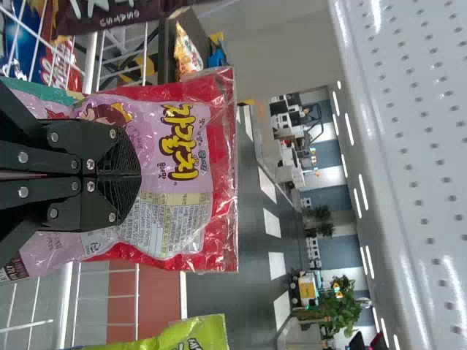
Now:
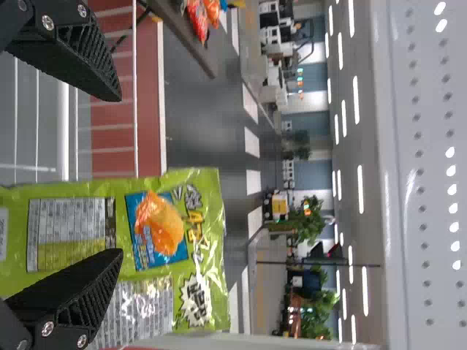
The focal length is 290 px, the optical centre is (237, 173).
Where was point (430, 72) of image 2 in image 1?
[440, 208]
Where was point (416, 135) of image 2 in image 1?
[440, 280]
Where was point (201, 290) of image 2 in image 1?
out of view
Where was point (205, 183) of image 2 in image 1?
[210, 336]
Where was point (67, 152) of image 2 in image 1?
[69, 296]
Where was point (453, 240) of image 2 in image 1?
out of view
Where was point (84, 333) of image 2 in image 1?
on the gripper
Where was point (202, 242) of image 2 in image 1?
out of view
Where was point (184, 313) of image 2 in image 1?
out of view
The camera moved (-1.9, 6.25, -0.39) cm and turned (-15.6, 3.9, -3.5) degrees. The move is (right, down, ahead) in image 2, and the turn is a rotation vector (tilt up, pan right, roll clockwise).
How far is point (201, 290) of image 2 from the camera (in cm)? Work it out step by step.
In image 1: out of view, so can't triangulate
Depth ≈ 27.0 cm
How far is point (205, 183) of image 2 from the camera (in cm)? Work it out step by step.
In image 1: (210, 336)
Lens distortion: small
Corrected for the turn = (210, 336) rotated by (15.6, -3.9, 3.5) degrees = (187, 243)
Parallax in y = 243 - 183 = 60 px
Pixels from centre = 243 - 173 = 70 px
Depth = (focal length · move down - pixels from centre · move ahead) / parallax = (290 · 6.25 - 70 · (-0.39)) / 60 = (1812.5 - (-27.3)) / 60 = 1839.8 / 60 = 30.7 cm
